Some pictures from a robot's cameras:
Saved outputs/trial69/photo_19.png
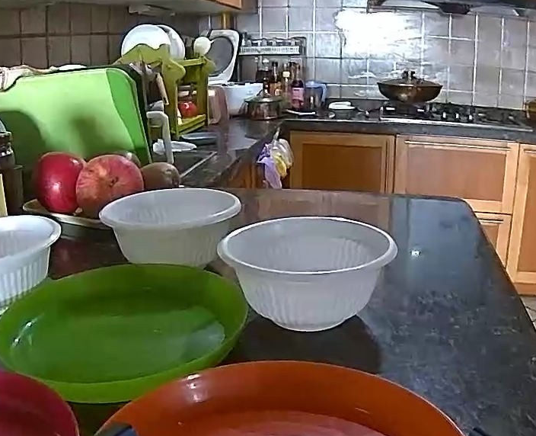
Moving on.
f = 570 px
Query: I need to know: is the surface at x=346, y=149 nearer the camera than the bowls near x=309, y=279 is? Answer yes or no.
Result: No
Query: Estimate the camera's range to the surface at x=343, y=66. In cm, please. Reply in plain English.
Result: Estimated at 328.2 centimetres.
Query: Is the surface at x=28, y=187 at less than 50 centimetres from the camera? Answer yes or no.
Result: No
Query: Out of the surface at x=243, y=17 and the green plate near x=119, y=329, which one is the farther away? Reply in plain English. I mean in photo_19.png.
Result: Probably the surface at x=243, y=17.
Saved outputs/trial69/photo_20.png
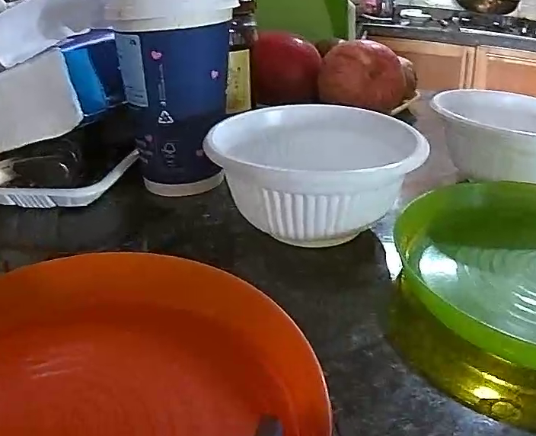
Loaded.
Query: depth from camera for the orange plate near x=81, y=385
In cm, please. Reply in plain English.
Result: Maybe 19.1 centimetres.
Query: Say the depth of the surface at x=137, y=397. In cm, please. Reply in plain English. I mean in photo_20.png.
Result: I'd estimate 18.4 centimetres.
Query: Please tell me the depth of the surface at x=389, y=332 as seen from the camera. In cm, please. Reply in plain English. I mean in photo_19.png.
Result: Close to 41.6 centimetres.
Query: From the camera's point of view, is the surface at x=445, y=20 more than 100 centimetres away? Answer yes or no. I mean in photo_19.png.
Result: Yes
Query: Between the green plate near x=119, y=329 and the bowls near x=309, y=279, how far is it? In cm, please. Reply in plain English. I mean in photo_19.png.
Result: Straight line: 15.7 centimetres.
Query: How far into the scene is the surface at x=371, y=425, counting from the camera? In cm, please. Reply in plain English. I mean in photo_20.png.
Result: 21.1 centimetres from the camera.
